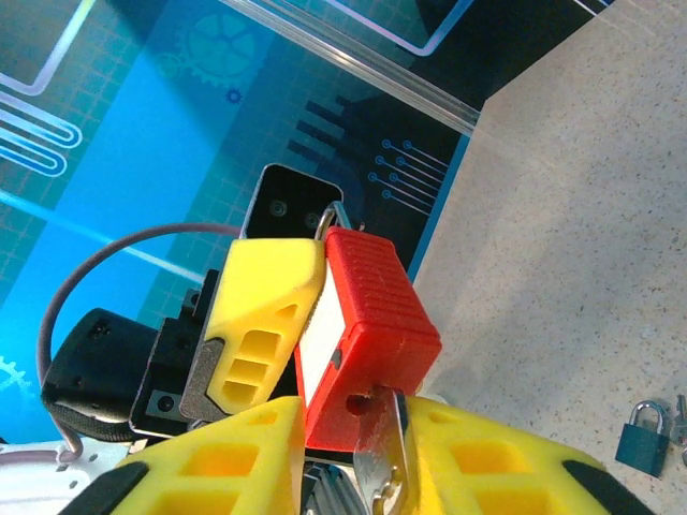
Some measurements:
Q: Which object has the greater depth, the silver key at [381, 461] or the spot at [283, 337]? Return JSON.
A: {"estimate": "spot at [283, 337]"}
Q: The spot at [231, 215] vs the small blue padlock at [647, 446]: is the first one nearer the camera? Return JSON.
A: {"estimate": false}
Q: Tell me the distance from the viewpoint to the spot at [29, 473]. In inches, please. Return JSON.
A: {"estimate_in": 11.5}
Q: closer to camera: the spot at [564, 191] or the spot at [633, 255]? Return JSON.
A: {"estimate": "spot at [633, 255]"}
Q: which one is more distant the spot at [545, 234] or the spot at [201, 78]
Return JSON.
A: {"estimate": "spot at [201, 78]"}
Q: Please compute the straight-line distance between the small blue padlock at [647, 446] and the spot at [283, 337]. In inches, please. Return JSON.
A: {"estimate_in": 9.8}
